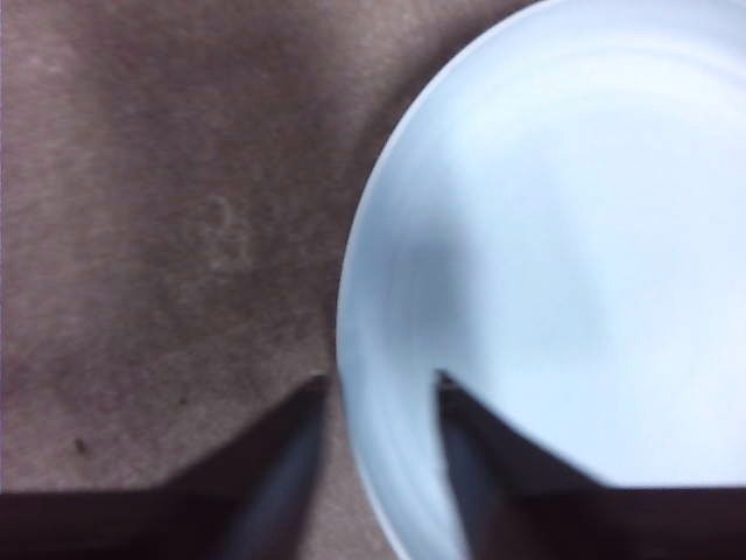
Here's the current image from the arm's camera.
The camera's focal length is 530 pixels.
### Which way should you move, and how far in each direction, so you point directly at the plate seen at (x=547, y=268)? Round it. Reply in plain English.
I'd say 5 cm to the right and 2 cm up.

### What is the distance between the camera and the plate seen at (x=547, y=268)? Round it. Reply in plain English.
I'd say 17 cm.

